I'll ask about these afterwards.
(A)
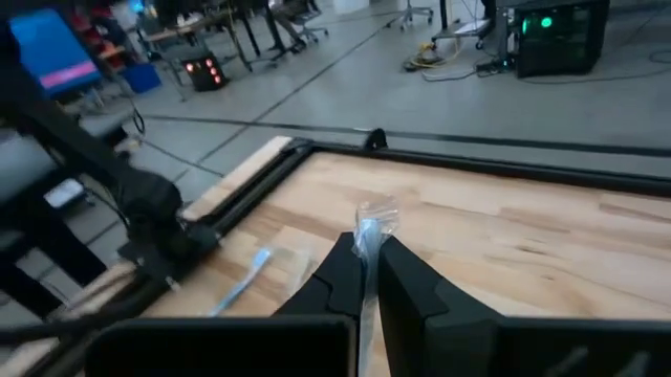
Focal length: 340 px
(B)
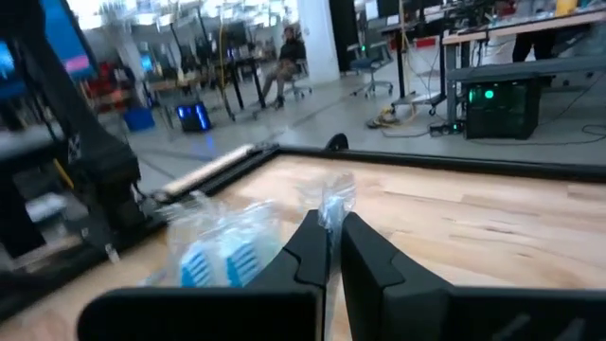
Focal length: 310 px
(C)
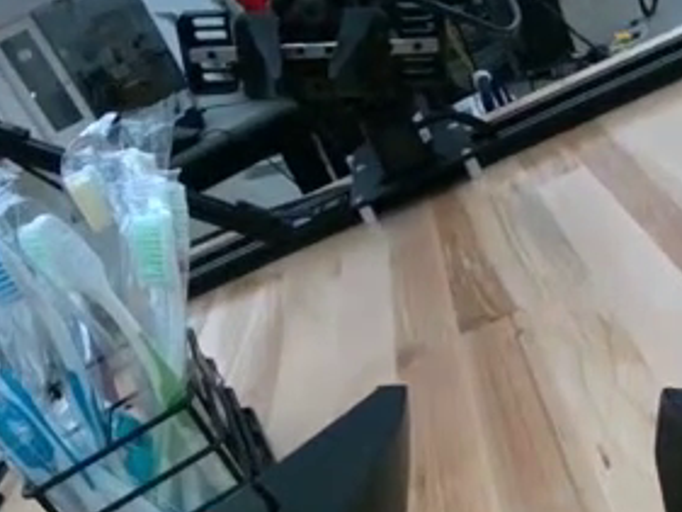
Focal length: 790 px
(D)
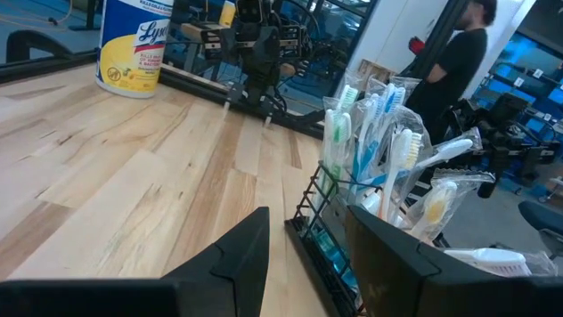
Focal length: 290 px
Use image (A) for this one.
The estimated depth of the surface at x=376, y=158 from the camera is 0.71 m.
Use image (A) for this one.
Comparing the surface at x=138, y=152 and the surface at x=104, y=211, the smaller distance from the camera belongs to the surface at x=104, y=211.
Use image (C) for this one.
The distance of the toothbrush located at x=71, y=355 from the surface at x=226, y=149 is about 0.87 m.
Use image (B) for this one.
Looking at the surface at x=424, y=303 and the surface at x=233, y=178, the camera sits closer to the surface at x=424, y=303.
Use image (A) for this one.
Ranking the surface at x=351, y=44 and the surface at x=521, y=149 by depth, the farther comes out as the surface at x=351, y=44.
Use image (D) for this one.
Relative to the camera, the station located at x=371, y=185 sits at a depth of 0.27 m.
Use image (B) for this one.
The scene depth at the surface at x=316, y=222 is 0.09 m.
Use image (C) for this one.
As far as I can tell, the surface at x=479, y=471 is 0.36 m from the camera.
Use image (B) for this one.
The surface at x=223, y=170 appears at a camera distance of 0.70 m.
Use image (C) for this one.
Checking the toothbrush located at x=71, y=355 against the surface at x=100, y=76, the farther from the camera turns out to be the surface at x=100, y=76.
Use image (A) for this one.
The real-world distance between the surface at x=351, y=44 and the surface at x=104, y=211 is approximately 3.84 m.
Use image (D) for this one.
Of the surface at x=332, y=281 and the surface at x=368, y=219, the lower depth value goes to the surface at x=368, y=219.
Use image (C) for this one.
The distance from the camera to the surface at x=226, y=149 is 1.16 m.
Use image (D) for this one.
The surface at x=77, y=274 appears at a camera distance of 0.23 m.
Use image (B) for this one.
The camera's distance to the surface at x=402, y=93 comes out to 4.04 m.
